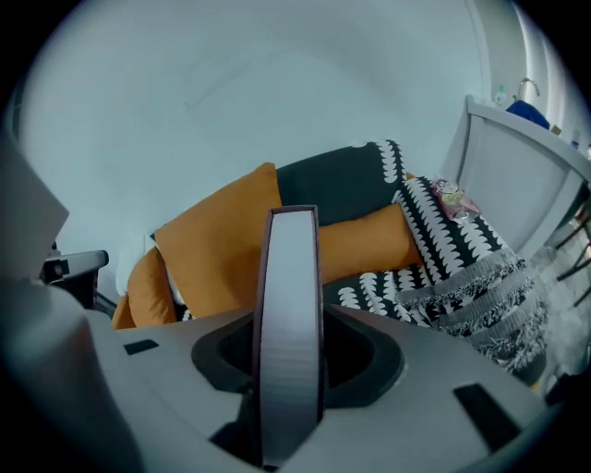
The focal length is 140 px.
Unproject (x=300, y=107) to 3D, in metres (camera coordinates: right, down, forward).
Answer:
(0.012, -0.339, 0.292)

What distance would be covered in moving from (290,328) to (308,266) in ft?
0.115

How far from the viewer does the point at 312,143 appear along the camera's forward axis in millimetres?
360

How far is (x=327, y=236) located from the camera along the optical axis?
0.370 metres

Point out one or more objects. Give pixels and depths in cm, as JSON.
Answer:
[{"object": "book", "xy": [292, 259], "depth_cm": 8.0}, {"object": "seat", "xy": [389, 286], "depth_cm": 31.8}]

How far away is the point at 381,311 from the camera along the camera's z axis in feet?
0.920

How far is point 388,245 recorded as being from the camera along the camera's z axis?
1.041 ft

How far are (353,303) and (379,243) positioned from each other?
170 millimetres

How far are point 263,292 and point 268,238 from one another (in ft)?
0.107

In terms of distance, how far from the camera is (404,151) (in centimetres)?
36.4

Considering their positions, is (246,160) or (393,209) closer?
(393,209)

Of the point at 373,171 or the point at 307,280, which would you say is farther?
the point at 373,171

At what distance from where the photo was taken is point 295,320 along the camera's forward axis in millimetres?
66

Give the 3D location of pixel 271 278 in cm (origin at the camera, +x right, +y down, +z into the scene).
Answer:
(-1.3, 2.4, 7.5)

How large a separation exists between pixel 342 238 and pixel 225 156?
417 millimetres

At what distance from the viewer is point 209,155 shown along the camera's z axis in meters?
0.356

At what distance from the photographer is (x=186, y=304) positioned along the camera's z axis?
404 millimetres
